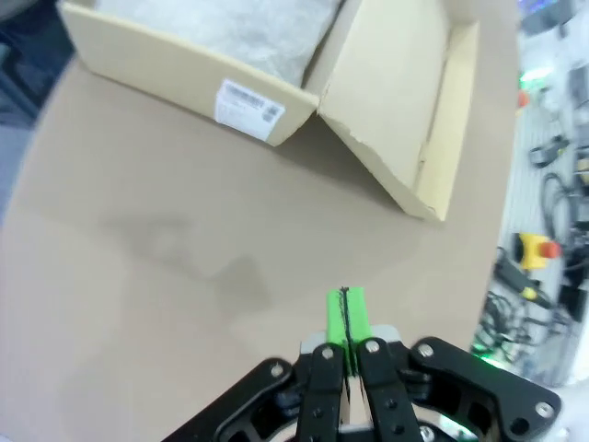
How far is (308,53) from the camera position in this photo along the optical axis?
287 millimetres

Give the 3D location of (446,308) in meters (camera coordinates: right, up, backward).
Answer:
(0.199, -0.108, -0.409)

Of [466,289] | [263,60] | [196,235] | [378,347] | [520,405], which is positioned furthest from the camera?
[466,289]

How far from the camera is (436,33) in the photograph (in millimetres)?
384

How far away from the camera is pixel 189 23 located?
22.4cm

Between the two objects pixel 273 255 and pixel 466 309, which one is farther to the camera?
pixel 466 309

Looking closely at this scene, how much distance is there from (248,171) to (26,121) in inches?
47.05

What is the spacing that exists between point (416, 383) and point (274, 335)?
247 millimetres

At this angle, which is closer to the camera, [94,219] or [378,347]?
[378,347]

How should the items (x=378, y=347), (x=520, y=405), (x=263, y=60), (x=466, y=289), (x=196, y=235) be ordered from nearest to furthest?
(x=520, y=405), (x=378, y=347), (x=263, y=60), (x=196, y=235), (x=466, y=289)

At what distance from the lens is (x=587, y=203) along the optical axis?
2.648 ft

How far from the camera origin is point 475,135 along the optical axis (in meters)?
0.435

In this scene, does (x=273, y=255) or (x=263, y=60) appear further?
(x=273, y=255)

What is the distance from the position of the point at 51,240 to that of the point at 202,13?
24.6 centimetres

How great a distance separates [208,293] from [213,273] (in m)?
0.019

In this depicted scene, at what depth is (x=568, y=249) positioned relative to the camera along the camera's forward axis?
2.454ft

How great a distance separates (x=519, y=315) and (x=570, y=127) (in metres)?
0.644

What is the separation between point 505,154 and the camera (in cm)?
46.2

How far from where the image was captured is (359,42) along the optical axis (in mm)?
235

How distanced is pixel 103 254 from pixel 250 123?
18.1cm

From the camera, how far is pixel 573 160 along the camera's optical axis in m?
0.775

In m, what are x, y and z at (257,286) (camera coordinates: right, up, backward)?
(-0.040, -0.059, -0.324)

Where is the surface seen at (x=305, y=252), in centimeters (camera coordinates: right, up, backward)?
(0.7, -2.6, -34.1)
